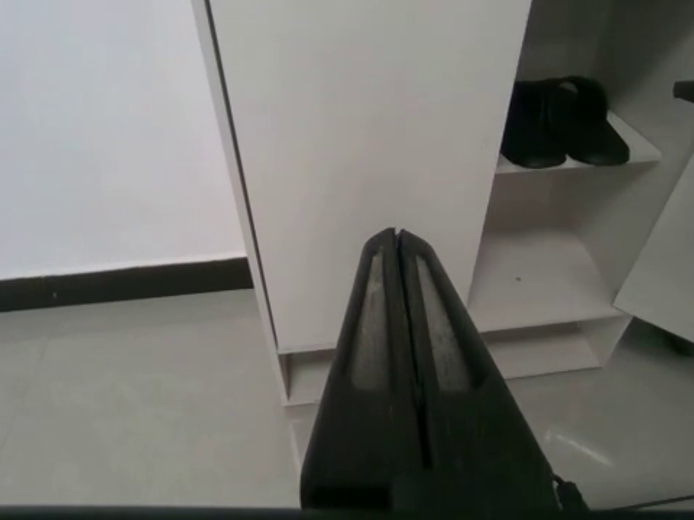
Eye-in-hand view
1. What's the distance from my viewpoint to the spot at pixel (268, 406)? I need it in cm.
about 62.9 centimeters
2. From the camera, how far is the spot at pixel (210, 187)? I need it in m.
about 0.647 meters
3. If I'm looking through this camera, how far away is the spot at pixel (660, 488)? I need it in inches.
about 21.7 inches
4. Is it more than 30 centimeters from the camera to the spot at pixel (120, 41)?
yes
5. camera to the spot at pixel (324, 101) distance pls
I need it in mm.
about 343 millimeters
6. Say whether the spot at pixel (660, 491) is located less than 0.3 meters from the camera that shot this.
no
